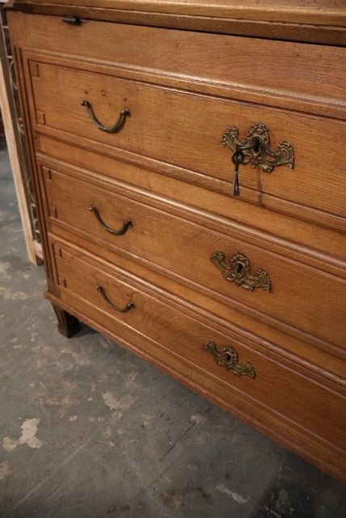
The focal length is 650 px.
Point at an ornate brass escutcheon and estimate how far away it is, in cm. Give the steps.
Position in the image: (256, 151)
Endpoints: (222, 145), (293, 154)
Size in the image = sqrt((293 - 222)^2 + (154 - 145)^2) = 72 px
Actual size: about 10.6 cm
Distance from the camera = focal length * actual size / size in the image = 650 * 10.6 / 72 = 95.7 cm
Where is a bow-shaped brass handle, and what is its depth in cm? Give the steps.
Position in the image: (102, 125)
Endpoints: (81, 104), (123, 124)
Size in the image = sqrt((123 - 81)^2 + (124 - 104)^2) = 47 px
Actual size: about 8.0 cm
Distance from the camera = focal length * actual size / size in the image = 650 * 8.0 / 47 = 110.6 cm
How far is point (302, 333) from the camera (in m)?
1.049
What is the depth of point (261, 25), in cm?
88.3
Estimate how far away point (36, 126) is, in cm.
128.1
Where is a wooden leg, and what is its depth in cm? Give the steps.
Position in the image: (66, 322)
Endpoints: (53, 304), (73, 333)
Size in the image = sqrt((73 - 53)^2 + (333 - 304)^2) = 35 px
Actual size: about 8.8 cm
Distance from the camera = focal length * actual size / size in the image = 650 * 8.8 / 35 = 163.4 cm
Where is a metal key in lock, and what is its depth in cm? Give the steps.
Position in the image: (237, 163)
Endpoints: (234, 195), (238, 149)
Size in the image = sqrt((238 - 234)^2 + (195 - 149)^2) = 46 px
Actual size: about 6.9 cm
Distance from the camera = focal length * actual size / size in the image = 650 * 6.9 / 46 = 97.5 cm
